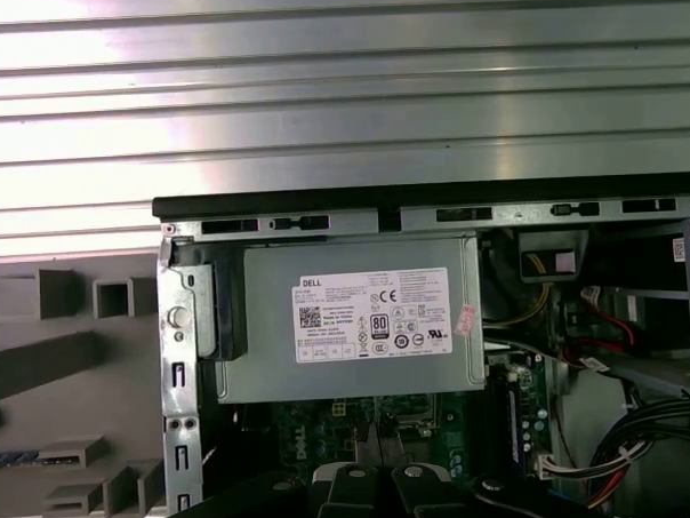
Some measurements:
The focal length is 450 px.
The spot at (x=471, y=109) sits 39.0 centimetres from the camera.
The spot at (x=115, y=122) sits 38.8 centimetres from the camera.
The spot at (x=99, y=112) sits 38.8 centimetres from the camera.
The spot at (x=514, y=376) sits 34.0 centimetres from the camera.
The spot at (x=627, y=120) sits 39.0 centimetres from the camera.
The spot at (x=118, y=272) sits 37.7 centimetres from the camera.
